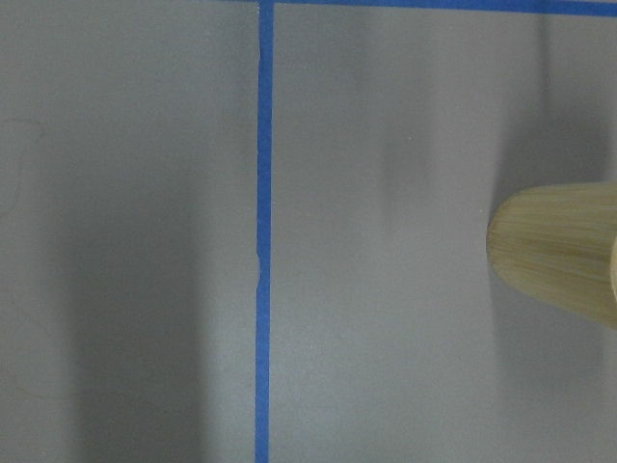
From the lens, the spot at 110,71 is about 30.8 cm away.
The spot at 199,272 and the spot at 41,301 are 11.3 cm apart.
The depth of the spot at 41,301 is 31.7 cm.
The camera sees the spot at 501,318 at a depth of 33.7 cm.
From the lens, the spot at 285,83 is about 31.6 cm away.
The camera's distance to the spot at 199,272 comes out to 32.2 cm.
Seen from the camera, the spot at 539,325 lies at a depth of 33.9 cm.
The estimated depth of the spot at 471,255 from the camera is 33.2 cm.
